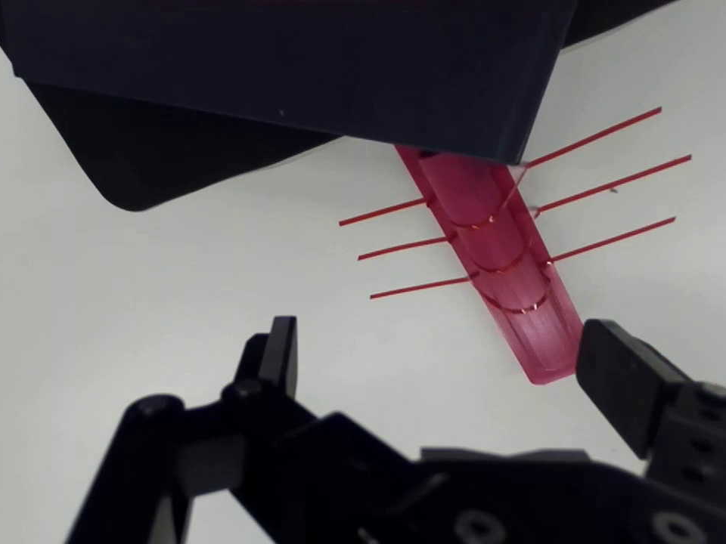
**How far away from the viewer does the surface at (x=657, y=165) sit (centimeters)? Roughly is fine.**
That's 27cm.

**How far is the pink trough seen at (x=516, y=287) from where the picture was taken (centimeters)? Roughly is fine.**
I'd say 28cm.

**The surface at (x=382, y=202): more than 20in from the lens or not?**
No.

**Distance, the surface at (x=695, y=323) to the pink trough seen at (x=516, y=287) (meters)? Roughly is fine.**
About 0.13m, straight-line.

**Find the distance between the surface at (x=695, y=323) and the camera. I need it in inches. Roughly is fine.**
I'd say 13in.

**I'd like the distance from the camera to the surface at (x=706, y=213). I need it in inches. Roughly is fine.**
About 11in from the camera.

